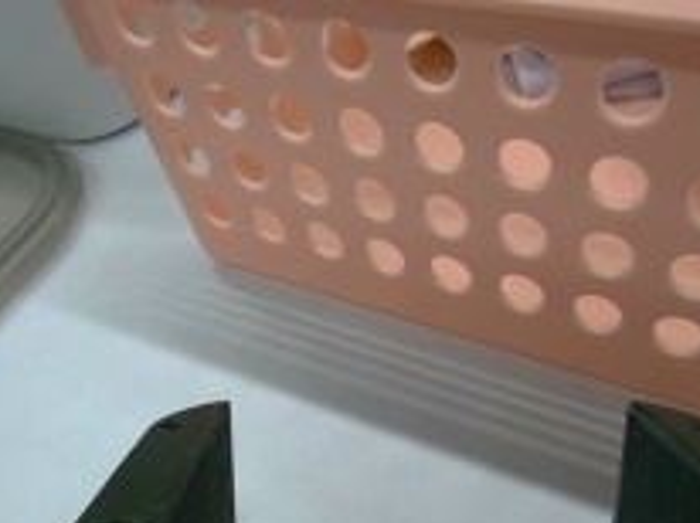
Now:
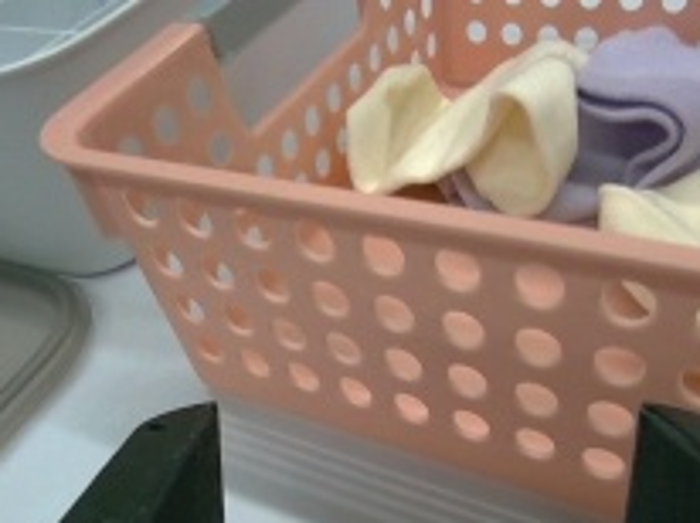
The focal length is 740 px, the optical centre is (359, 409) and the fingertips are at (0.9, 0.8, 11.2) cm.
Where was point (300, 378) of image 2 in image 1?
[321, 242]
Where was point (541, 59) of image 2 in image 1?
out of view
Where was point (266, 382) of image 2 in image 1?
[281, 249]
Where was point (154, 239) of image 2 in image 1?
[149, 64]
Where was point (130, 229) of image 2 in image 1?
[121, 52]
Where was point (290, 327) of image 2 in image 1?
[311, 177]
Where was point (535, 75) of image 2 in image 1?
out of view
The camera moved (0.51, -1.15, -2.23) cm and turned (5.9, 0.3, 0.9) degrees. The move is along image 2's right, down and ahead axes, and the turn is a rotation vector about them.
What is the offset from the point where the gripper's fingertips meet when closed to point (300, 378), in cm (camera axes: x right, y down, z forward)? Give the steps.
Same point in image 1: (321, 242)
Lens distortion: small
Without the rotation = (321, 242) rotated by (-5.9, -0.3, -0.9) degrees = (316, 321)
Shift in y = 321 − 378 = -57 px
Pixels from centre = 321 − 409 = -88 px
Depth = (focal length × move down − pixels from centre × move ahead) / shift = (740 × (-1.15) − (-88) × (-2.23)) / (-57) = (-851 − 196.24) / (-57) = -1047.24 / (-57) = 18.4 cm
Right of the camera = (x − centre x) × depth / focal length = (300 − 359) × 18.4 / 740 = -1.5 cm
Down from the camera = (y − centre y) × depth / focal length = (378 − 409) × 18.4 / 740 = -0.8 cm
Offset = (right, down, depth) − fingertips = (-1.5, -0.8, 18.4) − (0.9, 0.8, 11.2) = (-2.4, -1.6, 7.2) cm
If I closed now, would that point be between the fingertips? no
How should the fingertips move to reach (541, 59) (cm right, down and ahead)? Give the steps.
Same point in image 1: out of view, so can't triangulate
Depth by eye ≈ 21.5 cm
Right of the camera = (x − centre x) × depth / focal length = (541 − 359) × 21.5 / 740 = 5.3 cm
Down from the camera = (y − centre y) × depth / focal length = (59 − 409) × 21.5 / 740 = -10.2 cm
Offset = (right, down, depth) − fingertips = (5.3, -10.2, 21.5) − (0.9, 0.8, 11.2) = (4.4, -11.0, 10.3) cm
If I closed now, would that point be between the fingertips? no
